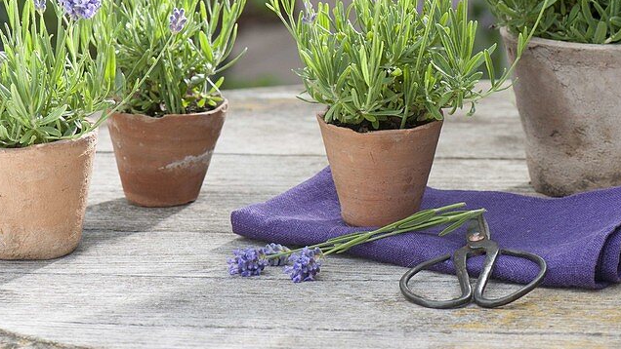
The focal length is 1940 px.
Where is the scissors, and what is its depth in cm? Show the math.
Pixel: (462, 271)
Opposite edges: (401, 288), (541, 257)
Size in pixels = sqrt((541 - 401)^2 + (288 - 257)^2) = 143 px
Actual size: about 9.2 cm
Depth = focal length * actual size / size in pixels = 1940 * 9.2 / 143 = 124.8 cm
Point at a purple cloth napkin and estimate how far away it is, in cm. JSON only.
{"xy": [511, 220], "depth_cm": 131.6}
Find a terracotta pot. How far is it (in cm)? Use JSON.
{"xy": [600, 108], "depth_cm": 137.3}
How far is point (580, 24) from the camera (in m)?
1.379
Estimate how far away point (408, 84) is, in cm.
129.7
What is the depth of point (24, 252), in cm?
129.5
